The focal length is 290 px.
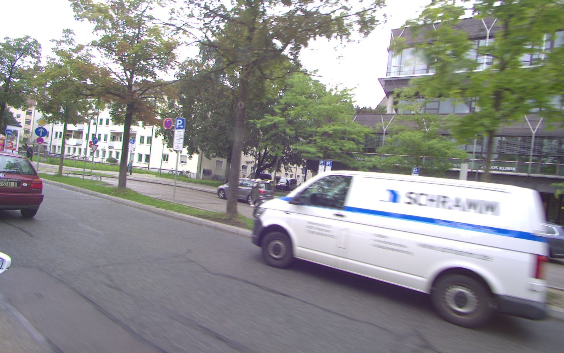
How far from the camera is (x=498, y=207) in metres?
3.82

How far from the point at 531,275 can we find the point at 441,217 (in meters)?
1.16

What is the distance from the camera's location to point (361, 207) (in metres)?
4.74

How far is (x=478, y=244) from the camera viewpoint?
388 centimetres

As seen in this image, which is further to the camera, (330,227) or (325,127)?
(325,127)

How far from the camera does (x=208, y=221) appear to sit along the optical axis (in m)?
9.22

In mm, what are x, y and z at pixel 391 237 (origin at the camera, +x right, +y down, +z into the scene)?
(1635, 778, 4391)

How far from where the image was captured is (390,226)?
443 centimetres

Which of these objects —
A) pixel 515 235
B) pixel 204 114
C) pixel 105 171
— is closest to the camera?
pixel 515 235

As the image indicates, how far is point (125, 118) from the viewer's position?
13431 mm

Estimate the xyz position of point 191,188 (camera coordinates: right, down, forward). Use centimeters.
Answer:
(-787, 31, 2479)

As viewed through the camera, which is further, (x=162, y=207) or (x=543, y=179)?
(x=543, y=179)

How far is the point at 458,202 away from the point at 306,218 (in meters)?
2.35

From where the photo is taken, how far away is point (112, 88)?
12.4m

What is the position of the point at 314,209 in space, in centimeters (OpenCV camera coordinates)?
(55, 43, 511)

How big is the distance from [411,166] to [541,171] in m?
18.3

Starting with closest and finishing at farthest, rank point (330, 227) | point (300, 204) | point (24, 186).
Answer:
point (330, 227) < point (300, 204) < point (24, 186)

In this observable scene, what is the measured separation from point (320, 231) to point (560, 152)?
28.6m

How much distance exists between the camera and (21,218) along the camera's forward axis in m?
6.30

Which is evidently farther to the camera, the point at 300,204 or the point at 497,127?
the point at 497,127

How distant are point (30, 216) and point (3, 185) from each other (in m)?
1.34

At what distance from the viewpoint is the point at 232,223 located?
9050mm

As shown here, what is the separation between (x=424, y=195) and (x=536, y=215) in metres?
1.31
